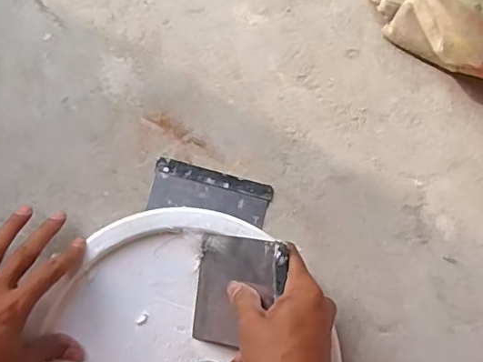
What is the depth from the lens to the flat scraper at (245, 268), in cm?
47.3
